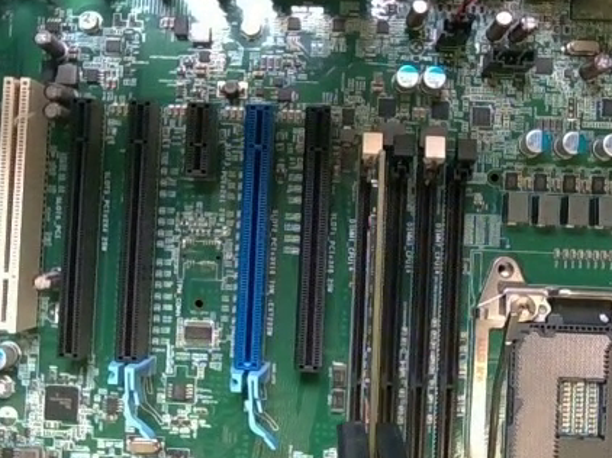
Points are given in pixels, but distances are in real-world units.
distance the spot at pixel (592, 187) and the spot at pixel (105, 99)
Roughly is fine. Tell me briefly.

Best guess: 18 cm.

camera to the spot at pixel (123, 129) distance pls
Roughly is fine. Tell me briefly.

Maybe 21 cm.

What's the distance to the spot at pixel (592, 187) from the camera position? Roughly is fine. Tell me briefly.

Its depth is about 20 cm.

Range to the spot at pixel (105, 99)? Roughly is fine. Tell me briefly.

Maybe 21 cm.

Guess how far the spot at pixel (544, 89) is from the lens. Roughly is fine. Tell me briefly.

Close to 20 cm.

